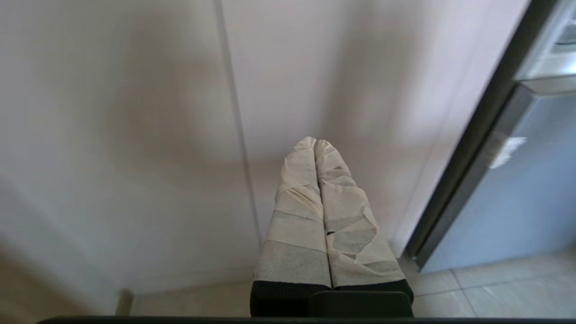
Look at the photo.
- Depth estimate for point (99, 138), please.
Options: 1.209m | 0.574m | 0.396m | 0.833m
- 0.574m
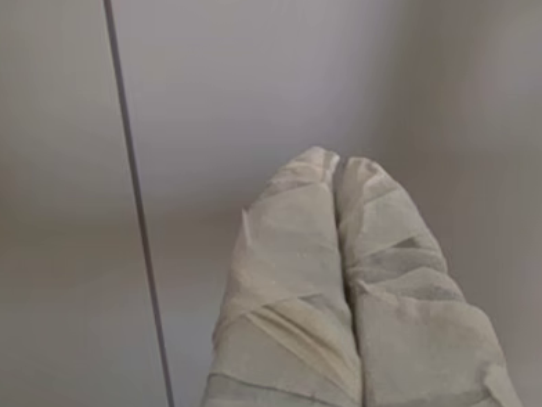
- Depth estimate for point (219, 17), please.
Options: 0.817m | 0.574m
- 0.574m
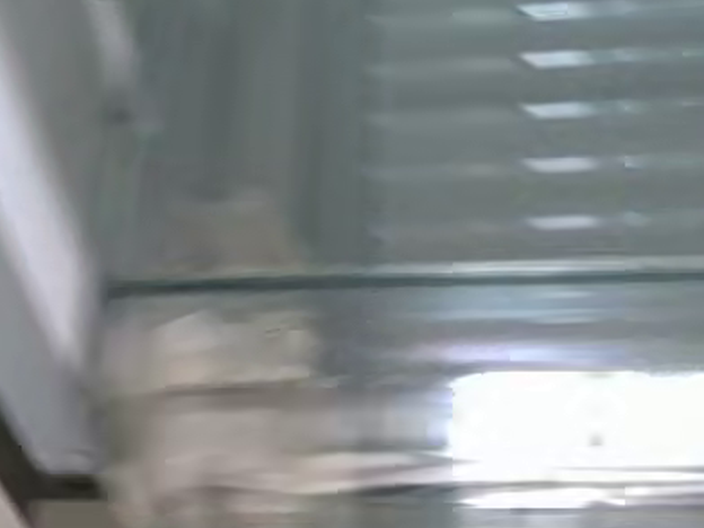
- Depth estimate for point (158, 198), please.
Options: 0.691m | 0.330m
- 0.330m
